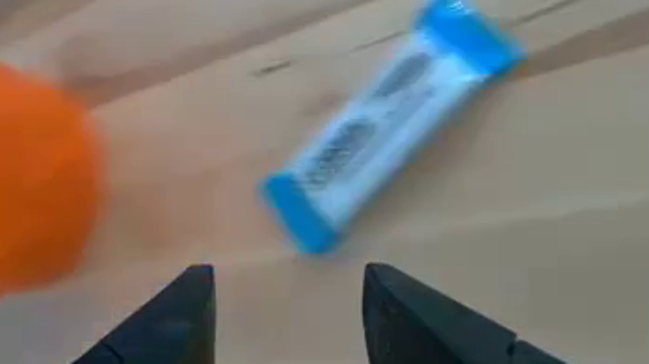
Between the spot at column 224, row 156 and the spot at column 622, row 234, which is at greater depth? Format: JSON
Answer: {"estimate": "spot at column 224, row 156"}
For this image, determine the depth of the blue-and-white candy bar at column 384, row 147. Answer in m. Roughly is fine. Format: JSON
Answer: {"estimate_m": 0.21}
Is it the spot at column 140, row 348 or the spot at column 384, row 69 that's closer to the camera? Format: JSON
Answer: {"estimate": "spot at column 140, row 348"}
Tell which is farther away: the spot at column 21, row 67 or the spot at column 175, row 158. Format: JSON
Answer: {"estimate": "spot at column 21, row 67"}
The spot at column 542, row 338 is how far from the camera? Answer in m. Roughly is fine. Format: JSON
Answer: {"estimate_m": 0.19}
